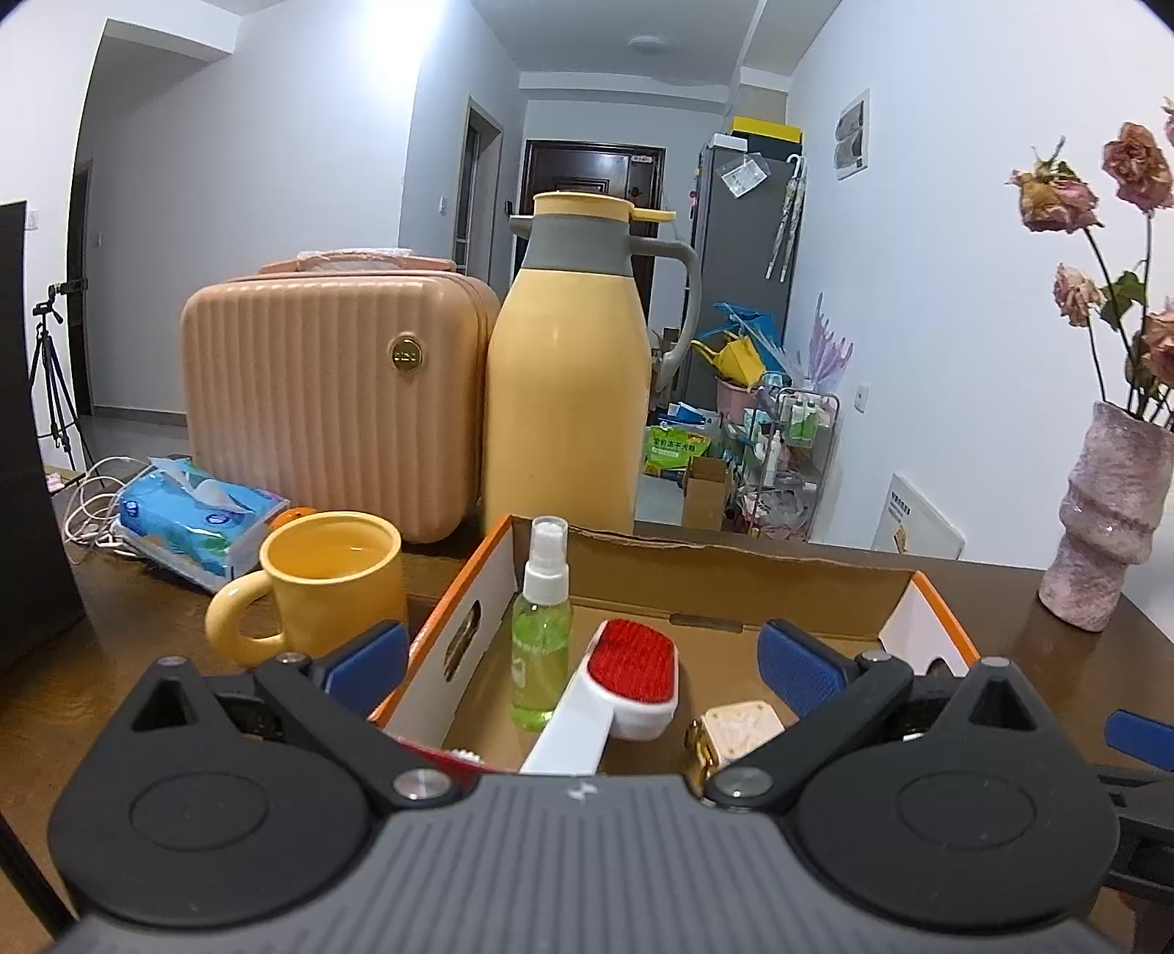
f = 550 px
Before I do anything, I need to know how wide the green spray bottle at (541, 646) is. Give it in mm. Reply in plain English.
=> The physical width of the green spray bottle at (541, 646) comes out to 30 mm.
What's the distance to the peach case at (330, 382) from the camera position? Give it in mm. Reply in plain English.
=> The depth of the peach case at (330, 382) is 410 mm.
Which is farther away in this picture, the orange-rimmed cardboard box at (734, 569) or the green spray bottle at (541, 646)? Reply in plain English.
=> From the camera's viewpoint, the farther of the orange-rimmed cardboard box at (734, 569) and the green spray bottle at (541, 646) is the orange-rimmed cardboard box.
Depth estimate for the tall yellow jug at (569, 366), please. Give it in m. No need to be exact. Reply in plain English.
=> Looking through the camera, the tall yellow jug at (569, 366) is about 0.40 m away.
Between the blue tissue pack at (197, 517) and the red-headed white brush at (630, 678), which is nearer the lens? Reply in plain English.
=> Between the red-headed white brush at (630, 678) and the blue tissue pack at (197, 517), the one closer to the camera is the red-headed white brush.
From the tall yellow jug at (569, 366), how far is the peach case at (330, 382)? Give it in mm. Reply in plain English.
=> Measured point to point, the tall yellow jug at (569, 366) and the peach case at (330, 382) are 197 mm apart.
